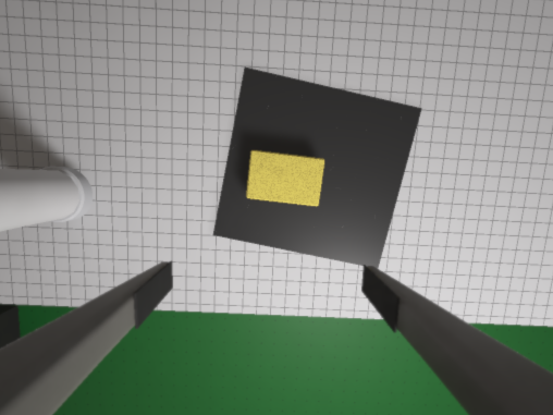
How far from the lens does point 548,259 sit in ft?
1.504

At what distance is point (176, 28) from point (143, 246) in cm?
35.7

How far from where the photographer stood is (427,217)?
0.442m

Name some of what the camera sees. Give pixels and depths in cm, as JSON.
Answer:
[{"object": "sponge", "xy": [284, 178], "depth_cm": 38.6}]

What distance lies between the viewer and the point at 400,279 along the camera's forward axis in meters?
0.454

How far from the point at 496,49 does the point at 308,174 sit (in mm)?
368

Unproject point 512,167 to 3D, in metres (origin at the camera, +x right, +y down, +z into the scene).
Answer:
(0.399, -0.068, 0.437)

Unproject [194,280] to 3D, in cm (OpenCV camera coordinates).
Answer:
(-14.7, 12.9, 44.2)

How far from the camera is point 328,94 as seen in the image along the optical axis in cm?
41.1

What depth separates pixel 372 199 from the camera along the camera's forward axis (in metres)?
0.433

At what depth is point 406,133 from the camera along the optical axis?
422mm

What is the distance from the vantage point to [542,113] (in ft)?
1.405

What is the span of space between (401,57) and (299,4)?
18.0 centimetres

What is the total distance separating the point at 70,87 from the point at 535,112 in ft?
2.489

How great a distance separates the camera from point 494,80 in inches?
16.52
